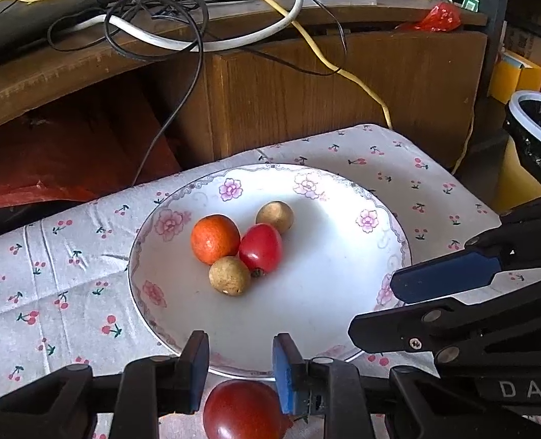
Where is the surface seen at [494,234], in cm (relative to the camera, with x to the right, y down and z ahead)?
(9.9, 0.4, 14.7)

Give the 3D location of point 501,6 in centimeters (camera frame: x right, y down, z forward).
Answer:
(37.0, -34.5, 44.9)

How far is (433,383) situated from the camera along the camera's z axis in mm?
87

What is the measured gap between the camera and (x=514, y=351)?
0.08 m

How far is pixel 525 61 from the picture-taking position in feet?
2.65

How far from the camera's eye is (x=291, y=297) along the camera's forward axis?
0.796 feet

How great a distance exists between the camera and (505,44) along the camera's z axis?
38.04 inches

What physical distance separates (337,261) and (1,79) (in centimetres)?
28.5

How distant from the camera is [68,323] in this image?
22.5cm

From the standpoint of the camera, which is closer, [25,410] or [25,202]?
[25,410]

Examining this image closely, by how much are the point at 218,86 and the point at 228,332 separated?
0.700 ft

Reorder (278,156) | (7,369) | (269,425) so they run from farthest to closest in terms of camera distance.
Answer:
(278,156) > (7,369) > (269,425)

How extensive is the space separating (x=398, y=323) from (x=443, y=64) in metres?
0.44

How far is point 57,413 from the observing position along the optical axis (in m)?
0.06

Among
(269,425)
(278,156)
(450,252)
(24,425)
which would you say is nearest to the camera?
(24,425)

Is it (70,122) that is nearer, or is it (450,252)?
(450,252)

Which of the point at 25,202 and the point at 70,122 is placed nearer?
the point at 25,202

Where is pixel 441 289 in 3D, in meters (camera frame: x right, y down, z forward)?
(0.082, 0.032, 0.166)

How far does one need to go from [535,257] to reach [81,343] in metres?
0.26

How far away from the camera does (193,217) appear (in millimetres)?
286

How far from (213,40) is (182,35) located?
0.02 meters

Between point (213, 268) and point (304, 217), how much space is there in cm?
9.1

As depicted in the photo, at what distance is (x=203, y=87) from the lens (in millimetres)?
349
